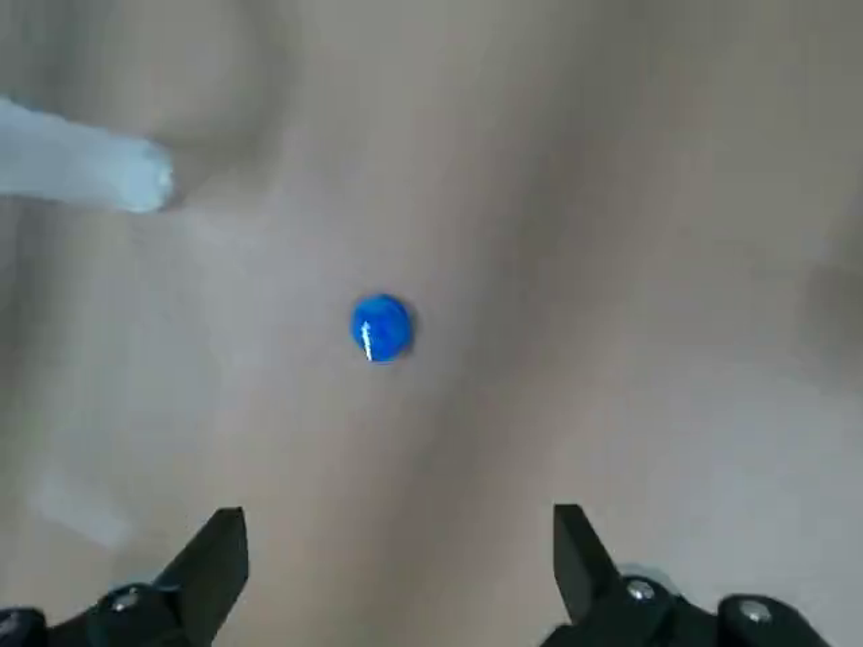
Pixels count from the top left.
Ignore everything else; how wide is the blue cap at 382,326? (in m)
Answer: about 0.061 m
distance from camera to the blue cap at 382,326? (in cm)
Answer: about 51.5 cm
